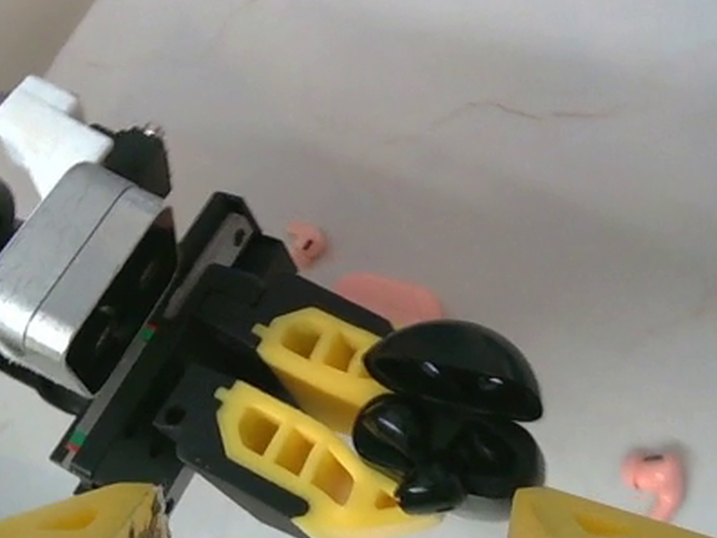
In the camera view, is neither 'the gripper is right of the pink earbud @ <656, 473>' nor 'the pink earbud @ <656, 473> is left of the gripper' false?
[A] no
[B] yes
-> A
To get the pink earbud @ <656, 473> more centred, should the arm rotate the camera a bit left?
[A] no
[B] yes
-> A
